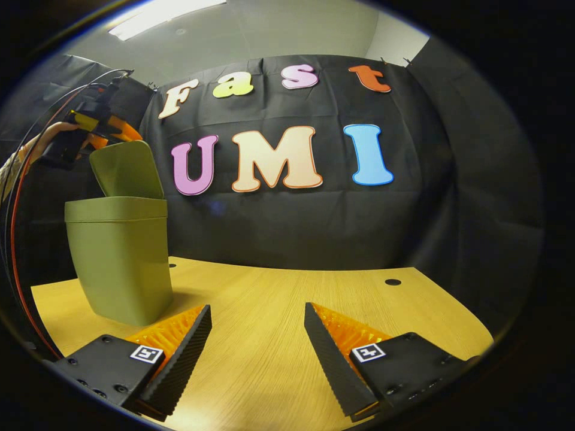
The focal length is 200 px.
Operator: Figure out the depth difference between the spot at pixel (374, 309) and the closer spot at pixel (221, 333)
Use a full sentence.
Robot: The front-to-back separation from the spot at pixel (221, 333) back to the spot at pixel (374, 309) is 8.8 cm.
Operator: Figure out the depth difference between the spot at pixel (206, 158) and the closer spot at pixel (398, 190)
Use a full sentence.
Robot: The front-to-back separation from the spot at pixel (398, 190) back to the spot at pixel (206, 158) is 16.2 cm.
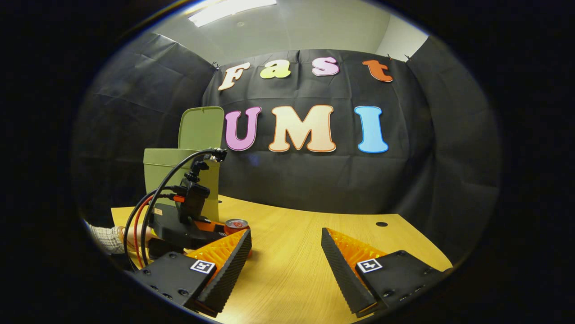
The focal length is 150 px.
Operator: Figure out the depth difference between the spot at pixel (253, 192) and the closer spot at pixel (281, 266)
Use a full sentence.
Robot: The front-to-back separation from the spot at pixel (281, 266) back to the spot at pixel (253, 192) is 62.3 cm.
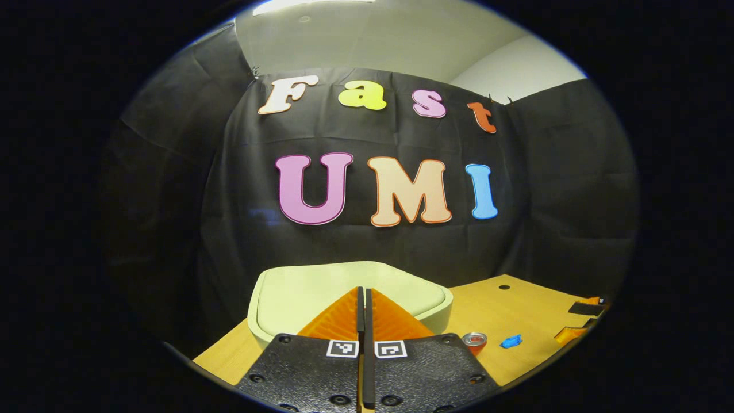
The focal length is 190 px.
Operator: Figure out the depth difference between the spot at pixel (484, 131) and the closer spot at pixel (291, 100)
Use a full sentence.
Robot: The front-to-back separation from the spot at pixel (291, 100) back to the spot at pixel (484, 131) is 11.7 cm.
